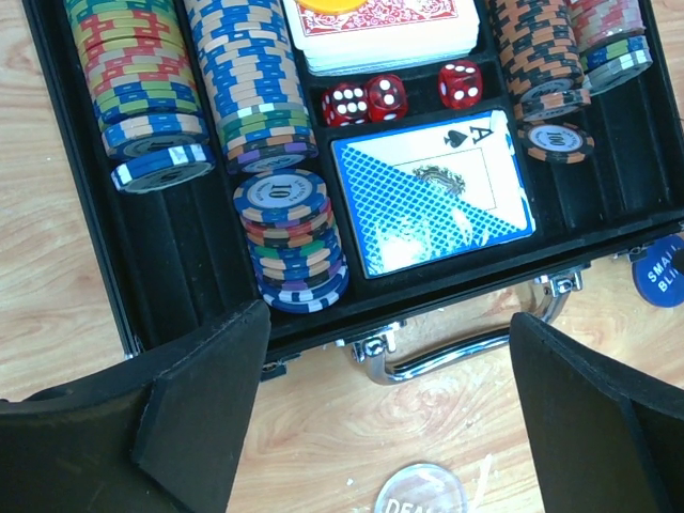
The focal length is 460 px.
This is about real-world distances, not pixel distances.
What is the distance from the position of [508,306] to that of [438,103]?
0.384ft

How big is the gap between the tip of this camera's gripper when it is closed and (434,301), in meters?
0.07

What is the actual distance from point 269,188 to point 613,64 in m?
0.18

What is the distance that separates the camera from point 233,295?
8.57 inches

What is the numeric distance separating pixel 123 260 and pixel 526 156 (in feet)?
0.65

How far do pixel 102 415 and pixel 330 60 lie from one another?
7.36 inches

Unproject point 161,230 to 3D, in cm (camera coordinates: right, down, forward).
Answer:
(-8.0, -1.2, 21.5)

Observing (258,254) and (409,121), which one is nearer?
(258,254)

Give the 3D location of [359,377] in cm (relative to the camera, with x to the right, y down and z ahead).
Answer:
(1.0, 6.2, 23.7)

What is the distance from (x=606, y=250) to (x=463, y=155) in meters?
0.09

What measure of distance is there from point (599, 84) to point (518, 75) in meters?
0.05

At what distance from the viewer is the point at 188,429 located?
0.10 metres

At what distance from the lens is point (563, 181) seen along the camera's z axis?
240mm

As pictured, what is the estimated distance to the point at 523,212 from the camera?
0.23 m

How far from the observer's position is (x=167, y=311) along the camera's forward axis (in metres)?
0.21

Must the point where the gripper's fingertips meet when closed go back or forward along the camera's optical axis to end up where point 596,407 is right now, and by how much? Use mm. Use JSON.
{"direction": "back", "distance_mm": 68}

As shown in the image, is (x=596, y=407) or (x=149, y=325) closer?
(x=596, y=407)

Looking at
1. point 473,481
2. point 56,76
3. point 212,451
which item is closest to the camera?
point 212,451

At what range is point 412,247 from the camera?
0.21 meters

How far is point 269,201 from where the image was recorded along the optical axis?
0.20 m

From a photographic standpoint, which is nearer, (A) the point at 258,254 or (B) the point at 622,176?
(A) the point at 258,254

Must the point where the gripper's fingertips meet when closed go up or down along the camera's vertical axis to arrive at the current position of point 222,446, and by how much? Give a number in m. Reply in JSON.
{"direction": "down", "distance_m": 0.026}

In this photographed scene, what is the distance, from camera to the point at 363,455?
0.771 ft

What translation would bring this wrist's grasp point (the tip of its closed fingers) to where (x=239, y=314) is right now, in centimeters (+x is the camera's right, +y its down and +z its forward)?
(-4.3, -0.4, -1.7)

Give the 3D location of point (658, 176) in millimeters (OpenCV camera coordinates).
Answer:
(182, -46, 246)

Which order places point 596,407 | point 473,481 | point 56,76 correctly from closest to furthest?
1. point 596,407
2. point 56,76
3. point 473,481

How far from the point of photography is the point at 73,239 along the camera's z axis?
21.9 cm
